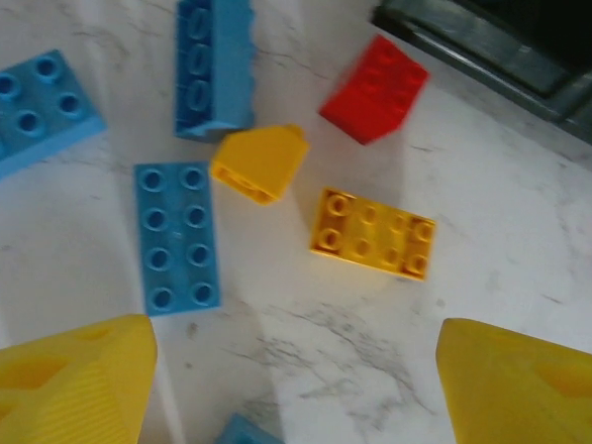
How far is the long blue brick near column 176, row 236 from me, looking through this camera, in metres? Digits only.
0.16
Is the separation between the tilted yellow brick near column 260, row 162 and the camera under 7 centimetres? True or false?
false
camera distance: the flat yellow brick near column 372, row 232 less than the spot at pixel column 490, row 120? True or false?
true
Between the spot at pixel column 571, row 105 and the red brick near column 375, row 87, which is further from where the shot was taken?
spot at pixel column 571, row 105
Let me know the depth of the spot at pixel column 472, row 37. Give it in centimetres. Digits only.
19
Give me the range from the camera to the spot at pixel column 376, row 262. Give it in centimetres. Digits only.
19
